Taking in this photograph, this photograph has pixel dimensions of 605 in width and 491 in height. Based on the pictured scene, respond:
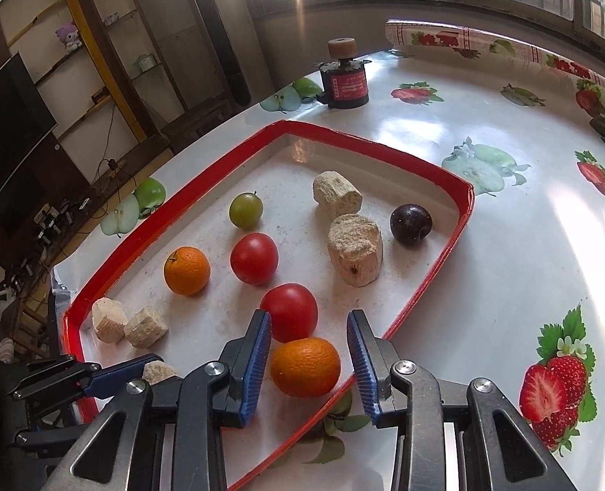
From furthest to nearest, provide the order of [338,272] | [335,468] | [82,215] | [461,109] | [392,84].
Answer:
[82,215] → [392,84] → [461,109] → [338,272] → [335,468]

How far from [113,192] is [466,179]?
1764 mm

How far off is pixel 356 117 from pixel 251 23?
5.830ft

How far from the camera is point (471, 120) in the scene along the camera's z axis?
24.6cm

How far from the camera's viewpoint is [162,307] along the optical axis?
0.609ft

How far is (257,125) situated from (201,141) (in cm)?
7.3

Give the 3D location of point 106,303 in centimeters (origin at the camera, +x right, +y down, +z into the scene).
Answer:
(-15.8, 4.6, 17.2)

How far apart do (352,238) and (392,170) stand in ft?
0.283

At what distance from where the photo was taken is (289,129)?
0.259 m

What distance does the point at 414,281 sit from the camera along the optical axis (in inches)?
6.09

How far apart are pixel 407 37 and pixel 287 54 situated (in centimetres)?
158.2

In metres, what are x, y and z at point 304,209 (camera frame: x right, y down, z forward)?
(0.002, -0.029, 0.211)

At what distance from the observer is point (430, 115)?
0.265 meters

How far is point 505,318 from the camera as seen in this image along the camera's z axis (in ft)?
0.406

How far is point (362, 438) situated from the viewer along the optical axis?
0.359ft

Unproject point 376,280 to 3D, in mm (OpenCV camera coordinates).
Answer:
(46, 21, 161)

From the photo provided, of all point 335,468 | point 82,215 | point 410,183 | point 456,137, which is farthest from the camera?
point 82,215

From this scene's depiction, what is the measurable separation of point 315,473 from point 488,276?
0.509ft

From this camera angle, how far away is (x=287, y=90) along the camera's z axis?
33.5cm

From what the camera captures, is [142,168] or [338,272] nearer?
[338,272]

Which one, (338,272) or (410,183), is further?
(410,183)

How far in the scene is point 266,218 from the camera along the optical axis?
0.214 meters

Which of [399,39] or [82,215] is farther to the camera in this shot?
[82,215]
